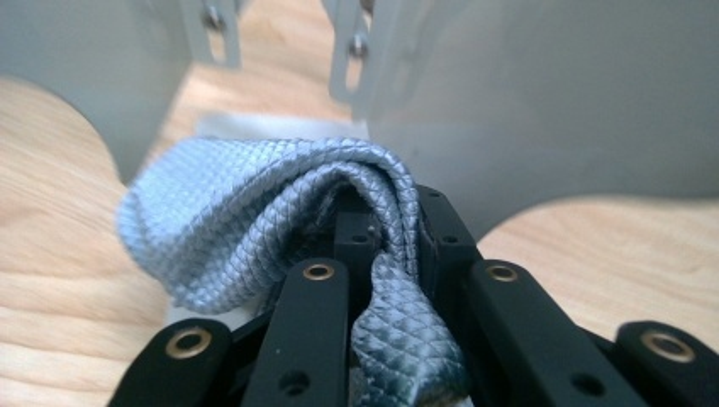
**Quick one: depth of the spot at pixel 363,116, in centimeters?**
19.8 centimeters

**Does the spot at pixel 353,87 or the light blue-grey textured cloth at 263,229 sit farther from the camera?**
the spot at pixel 353,87

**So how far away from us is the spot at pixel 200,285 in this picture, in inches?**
3.8 inches

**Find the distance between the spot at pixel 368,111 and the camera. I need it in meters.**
0.193 meters

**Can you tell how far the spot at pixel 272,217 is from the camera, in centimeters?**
9.2 centimeters

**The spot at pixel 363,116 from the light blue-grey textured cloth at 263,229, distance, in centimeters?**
12.1 centimeters

